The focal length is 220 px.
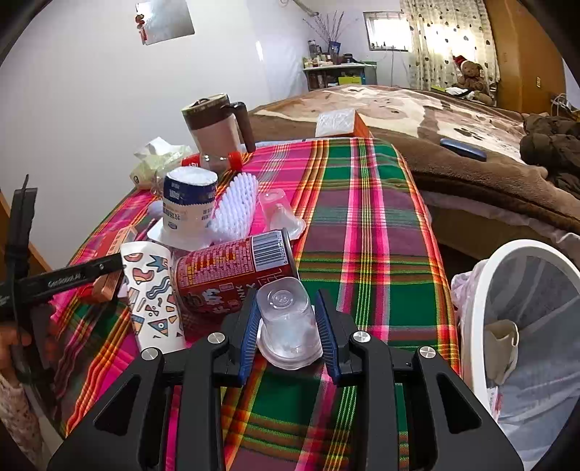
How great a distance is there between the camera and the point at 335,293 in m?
0.160

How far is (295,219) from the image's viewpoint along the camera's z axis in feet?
0.697

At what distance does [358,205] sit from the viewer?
226 mm

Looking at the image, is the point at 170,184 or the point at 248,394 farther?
the point at 170,184

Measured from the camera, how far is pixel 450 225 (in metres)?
0.420

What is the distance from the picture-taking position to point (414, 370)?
0.060m

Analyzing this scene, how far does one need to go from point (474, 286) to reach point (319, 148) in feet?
1.003

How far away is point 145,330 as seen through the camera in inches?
3.71

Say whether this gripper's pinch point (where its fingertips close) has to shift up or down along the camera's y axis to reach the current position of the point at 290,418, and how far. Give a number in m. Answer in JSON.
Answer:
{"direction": "down", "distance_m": 0.067}

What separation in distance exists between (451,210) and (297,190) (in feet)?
1.257

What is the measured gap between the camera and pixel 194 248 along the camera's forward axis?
0.183 m

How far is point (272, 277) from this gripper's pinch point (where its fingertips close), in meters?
0.017

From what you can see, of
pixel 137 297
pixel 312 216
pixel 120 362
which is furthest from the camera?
pixel 312 216

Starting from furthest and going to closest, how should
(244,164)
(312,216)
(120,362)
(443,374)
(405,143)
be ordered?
1. (405,143)
2. (244,164)
3. (312,216)
4. (120,362)
5. (443,374)

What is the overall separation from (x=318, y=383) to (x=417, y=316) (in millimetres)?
80

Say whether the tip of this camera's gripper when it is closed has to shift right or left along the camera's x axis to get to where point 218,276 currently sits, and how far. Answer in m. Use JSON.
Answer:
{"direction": "left", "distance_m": 0.042}

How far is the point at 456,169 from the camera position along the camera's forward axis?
1.180 feet

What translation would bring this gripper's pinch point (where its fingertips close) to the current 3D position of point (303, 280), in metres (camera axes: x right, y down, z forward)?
(0.014, -0.006, 0.046)

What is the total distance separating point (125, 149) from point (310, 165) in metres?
1.198

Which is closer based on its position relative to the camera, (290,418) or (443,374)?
(443,374)

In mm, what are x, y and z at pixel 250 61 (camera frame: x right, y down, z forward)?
(-272, -1466, 1378)

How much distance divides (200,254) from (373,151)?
292 millimetres

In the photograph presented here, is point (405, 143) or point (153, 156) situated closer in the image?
point (153, 156)

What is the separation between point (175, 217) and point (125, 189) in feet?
4.022

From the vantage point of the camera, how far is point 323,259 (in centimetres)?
18.4

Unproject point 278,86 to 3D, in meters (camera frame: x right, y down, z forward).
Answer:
(-0.047, -1.442, 1.723)

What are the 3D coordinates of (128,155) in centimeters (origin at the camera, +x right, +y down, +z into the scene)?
(-88.3, -48.9, 97.8)
